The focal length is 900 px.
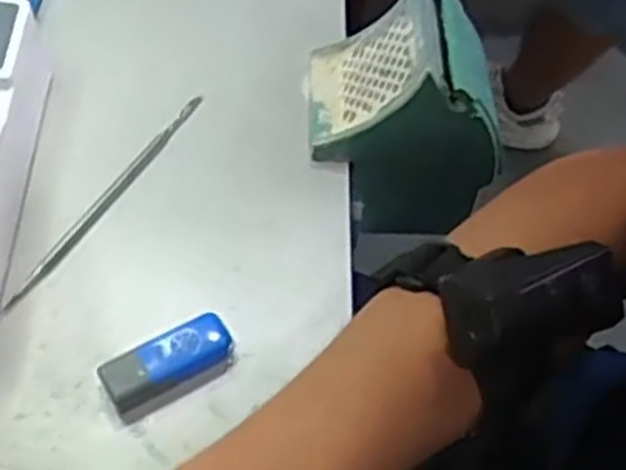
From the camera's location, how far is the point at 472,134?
0.496 m

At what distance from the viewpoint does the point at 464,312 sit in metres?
0.305

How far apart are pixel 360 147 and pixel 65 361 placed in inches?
7.66

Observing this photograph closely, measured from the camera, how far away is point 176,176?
1.617 feet

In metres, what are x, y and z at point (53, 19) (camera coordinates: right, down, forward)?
(-0.168, -0.140, 0.585)

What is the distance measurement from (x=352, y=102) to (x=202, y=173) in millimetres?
95

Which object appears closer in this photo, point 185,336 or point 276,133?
point 185,336

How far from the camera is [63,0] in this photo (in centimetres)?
59.1

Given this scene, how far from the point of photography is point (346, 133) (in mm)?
501

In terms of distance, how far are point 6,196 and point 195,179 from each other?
0.319 ft

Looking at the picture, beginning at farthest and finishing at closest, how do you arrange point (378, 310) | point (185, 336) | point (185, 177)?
point (185, 177) > point (185, 336) > point (378, 310)

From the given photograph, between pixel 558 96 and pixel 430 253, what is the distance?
140.1 centimetres

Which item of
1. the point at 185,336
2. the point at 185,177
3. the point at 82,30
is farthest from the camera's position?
the point at 82,30

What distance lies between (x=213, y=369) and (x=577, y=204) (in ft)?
0.607

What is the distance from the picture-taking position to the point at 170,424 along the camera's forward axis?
42.3 centimetres

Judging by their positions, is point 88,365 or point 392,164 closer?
point 88,365

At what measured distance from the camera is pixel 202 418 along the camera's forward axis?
427mm

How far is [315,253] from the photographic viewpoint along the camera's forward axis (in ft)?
1.566

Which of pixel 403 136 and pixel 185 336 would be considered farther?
pixel 403 136

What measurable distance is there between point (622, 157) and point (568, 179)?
0.091 ft

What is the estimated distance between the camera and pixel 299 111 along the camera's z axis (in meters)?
0.522

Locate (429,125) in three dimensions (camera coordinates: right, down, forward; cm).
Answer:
(6.4, -6.0, 49.0)

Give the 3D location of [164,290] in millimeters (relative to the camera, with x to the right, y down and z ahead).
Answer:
(-75, 28, 459)
